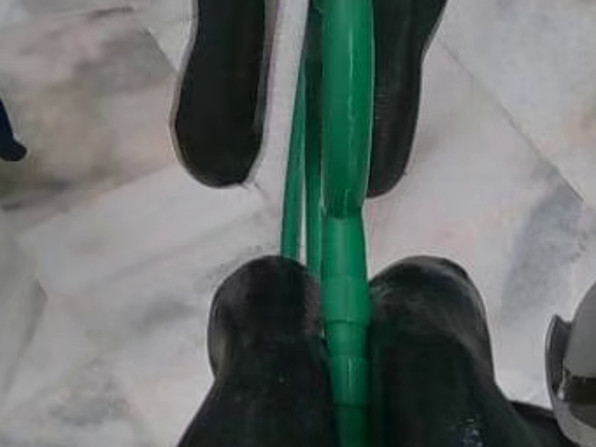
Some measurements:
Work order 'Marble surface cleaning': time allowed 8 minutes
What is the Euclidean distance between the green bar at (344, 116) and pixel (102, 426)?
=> The estimated distance from pixel (102, 426) to the green bar at (344, 116) is 0.793 m.
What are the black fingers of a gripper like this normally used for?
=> They are normally used for grasping and holding objects.
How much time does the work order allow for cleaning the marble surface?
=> The work order allows 8 minutes.
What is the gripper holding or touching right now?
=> A green, bar-like object
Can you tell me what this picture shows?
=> Black gripper fingers are around a long green bar-like object, above a pale, marble-patterned surface with grey streaks.
